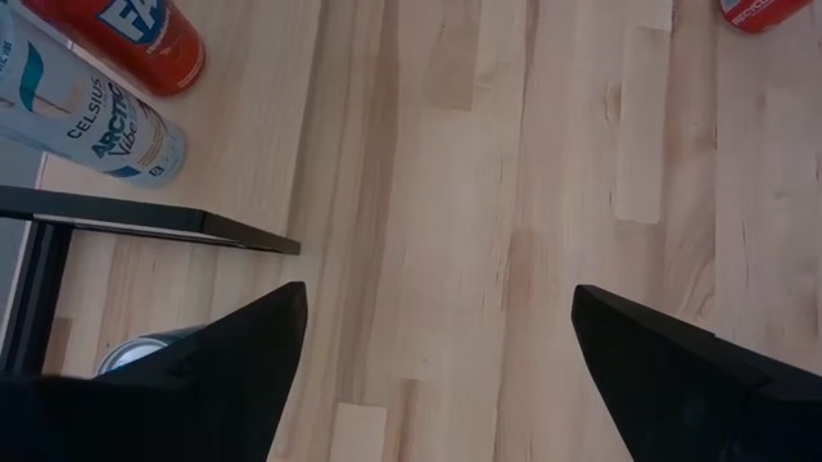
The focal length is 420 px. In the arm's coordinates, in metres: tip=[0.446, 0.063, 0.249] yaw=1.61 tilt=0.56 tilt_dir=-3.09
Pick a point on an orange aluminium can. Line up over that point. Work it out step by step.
Orange aluminium can: pixel (138, 32)
Going straight down, the gripper lands at: (429, 318)
Error right in the image ≈ -0.185 m
Error up in the image ≈ 0.177 m
Image right, in the arm's axes = (cos(yaw), sin(yaw)) = (cos(1.61), sin(1.61)) = (-0.039, 0.999)
Image up, in the arm's axes = (-sin(yaw), cos(yaw)) = (-0.999, -0.039)
Move = error right × image right + error up × image up = -0.185 × (-0.039, 0.999) + 0.177 × (-0.999, -0.039) = (-0.170, -0.192) m
Goal = tip + move = (0.446, 0.063) + (-0.170, -0.192) = (0.276, -0.129) m
Distance to move = √((-0.170)² + (-0.192)²) = 0.256 m
Lined up already (within 0.02 m)? 0.256 ≥ 0.02, so no
